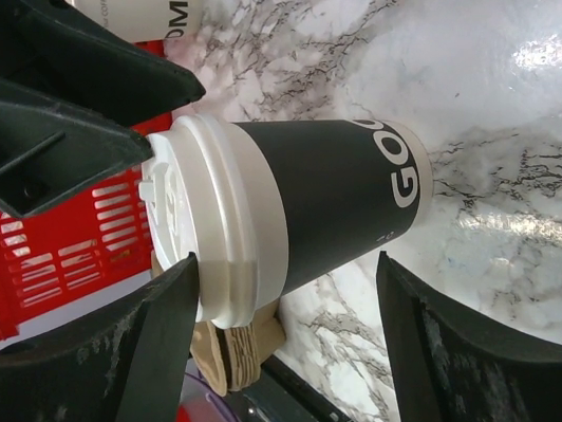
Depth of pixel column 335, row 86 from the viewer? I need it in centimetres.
25.2

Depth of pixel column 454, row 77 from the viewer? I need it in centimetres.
18.0

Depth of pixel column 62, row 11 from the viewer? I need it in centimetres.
19.7

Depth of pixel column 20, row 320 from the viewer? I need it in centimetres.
50.0

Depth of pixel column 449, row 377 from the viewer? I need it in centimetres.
7.3

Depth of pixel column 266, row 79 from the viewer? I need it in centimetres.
32.0

